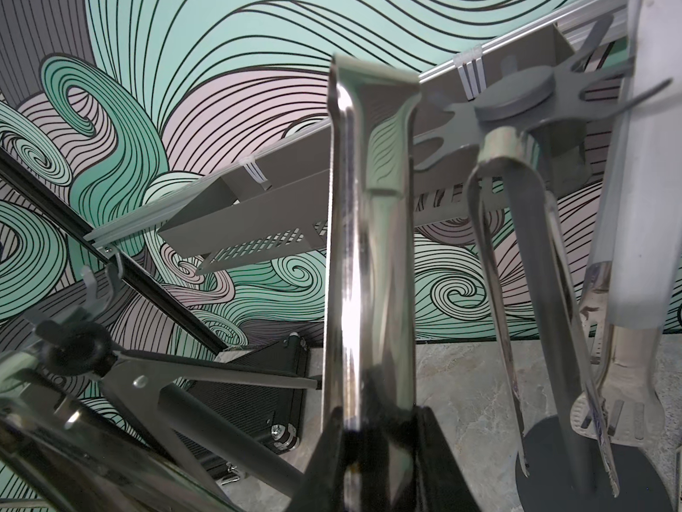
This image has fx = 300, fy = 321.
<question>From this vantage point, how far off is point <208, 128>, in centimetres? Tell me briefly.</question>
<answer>Point <208, 128> is at a depth of 42.6 cm.</answer>
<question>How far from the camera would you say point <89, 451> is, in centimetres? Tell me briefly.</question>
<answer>From the lens, point <89, 451> is about 15.7 cm away.</answer>
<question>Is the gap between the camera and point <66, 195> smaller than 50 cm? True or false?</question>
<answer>false</answer>
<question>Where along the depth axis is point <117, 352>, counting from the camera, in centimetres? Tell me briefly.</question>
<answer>The camera is separated from point <117, 352> by 16.6 cm.</answer>
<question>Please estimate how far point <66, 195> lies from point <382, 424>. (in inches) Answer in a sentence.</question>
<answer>The vector from point <66, 195> to point <382, 424> has a length of 31.7 in.</answer>
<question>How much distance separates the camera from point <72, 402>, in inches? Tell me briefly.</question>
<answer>The distance from the camera to point <72, 402> is 6.1 in.</answer>
